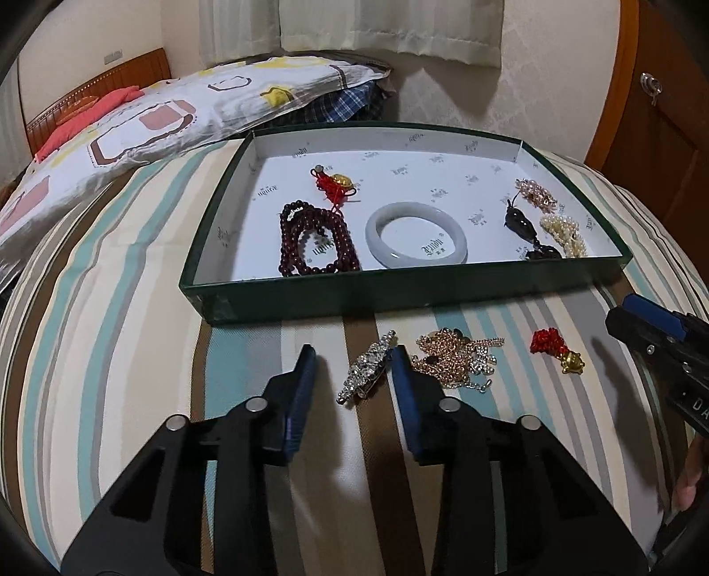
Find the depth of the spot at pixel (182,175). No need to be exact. 25 cm
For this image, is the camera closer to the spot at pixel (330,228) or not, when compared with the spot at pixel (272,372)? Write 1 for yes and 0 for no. 0
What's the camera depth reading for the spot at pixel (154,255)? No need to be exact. 17 cm
